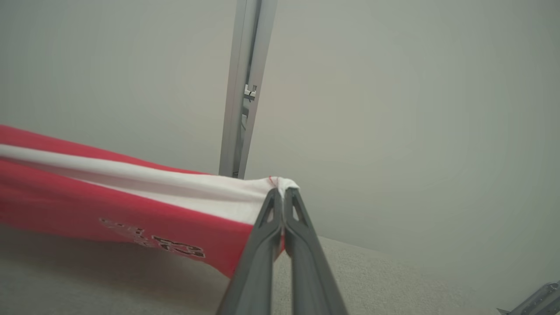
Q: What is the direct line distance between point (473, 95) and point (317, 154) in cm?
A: 34.4 centimeters.
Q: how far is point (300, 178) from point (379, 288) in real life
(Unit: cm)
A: 36.4 centimeters.
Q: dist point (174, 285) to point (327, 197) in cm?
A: 46.6 centimeters.
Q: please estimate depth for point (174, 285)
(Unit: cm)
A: 19.7 centimeters.
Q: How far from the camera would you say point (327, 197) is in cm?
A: 60.1 centimeters.
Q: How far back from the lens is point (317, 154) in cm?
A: 55.0 centimeters.
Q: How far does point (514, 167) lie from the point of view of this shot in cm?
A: 47.4 centimeters.
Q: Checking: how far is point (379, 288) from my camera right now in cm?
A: 25.2 centimeters.
